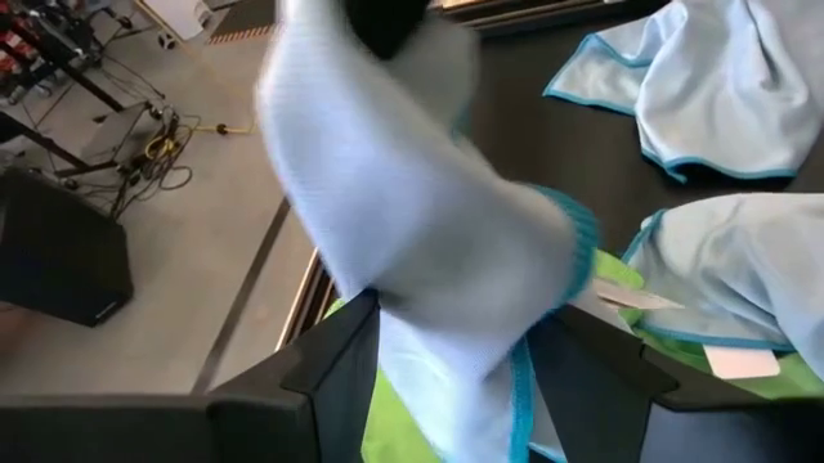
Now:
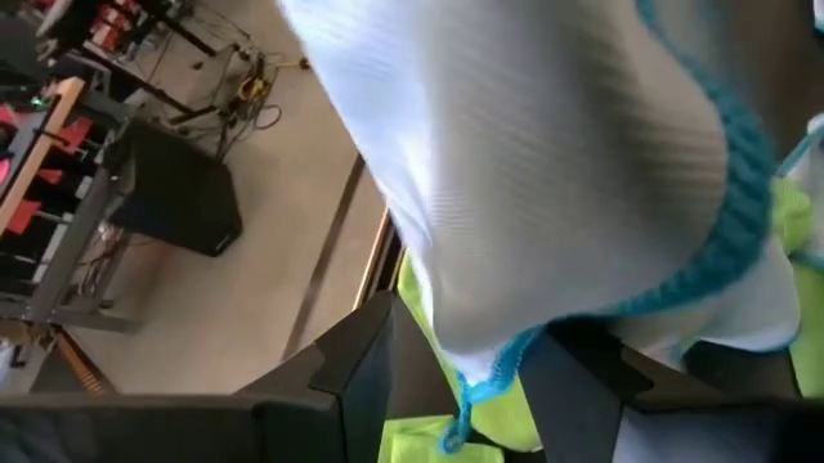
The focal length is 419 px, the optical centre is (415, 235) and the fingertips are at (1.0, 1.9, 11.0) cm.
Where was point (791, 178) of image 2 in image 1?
[632, 264]
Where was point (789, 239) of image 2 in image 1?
[631, 313]
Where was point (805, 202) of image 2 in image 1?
[640, 282]
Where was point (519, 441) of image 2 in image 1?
out of view
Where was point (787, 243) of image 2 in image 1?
[629, 314]
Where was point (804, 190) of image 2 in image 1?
[640, 273]
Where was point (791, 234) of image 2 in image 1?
[633, 307]
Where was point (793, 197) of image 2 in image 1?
[633, 277]
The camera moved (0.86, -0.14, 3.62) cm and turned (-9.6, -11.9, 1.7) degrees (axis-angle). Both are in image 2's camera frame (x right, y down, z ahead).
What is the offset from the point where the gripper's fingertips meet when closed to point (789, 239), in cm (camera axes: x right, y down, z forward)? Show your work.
Match in image 1: (631, 313)
Lens distortion: small
With the camera's turn undone = (631, 313) rotated by (9.6, 11.9, -1.7) degrees = (753, 239)
Parallax in x = 753 - 789 = -36 px
Pixels from centre = 753 - 415 = 338 px
Depth = (focal length · move right - pixels from centre · move ahead) / parallax = (419 · 0.86 - 338 · 3.62) / (-36) = (360.34 - 1223.56) / (-36) = -863.22 / (-36) = 24.0 cm
Right of the camera ≈ 21.7 cm
Down from the camera ≈ 0.2 cm
Offset = (right, down, depth) - fingertips = (21.7, 0.2, 24.0) - (1.0, 1.9, 11.0) = (20.7, -1.7, 13.0) cm
Would closing now pinch that exact spot? no
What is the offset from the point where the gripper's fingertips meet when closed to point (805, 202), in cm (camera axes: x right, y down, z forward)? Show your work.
Match in image 1: (640, 282)
Lens distortion: small
With the camera's turn undone = (640, 282) rotated by (9.6, 11.9, -1.7) degrees = (768, 204)
Parallax in x = 768 - 805 = -37 px
Pixels from centre = 768 - 415 = 353 px
Depth = (focal length · move right - pixels from centre · move ahead) / parallax = (419 · 0.86 - 353 · 3.62) / (-37) = (360.34 - 1277.86) / (-37) = -917.52 / (-37) = 24.8 cm
Right of the camera ≈ 23.4 cm
Down from the camera ≈ -2.0 cm
Offset = (right, down, depth) - fingertips = (23.4, -2.0, 24.8) - (1.0, 1.9, 11.0) = (22.4, -3.9, 13.8) cm
Would closing now pinch that exact spot? no
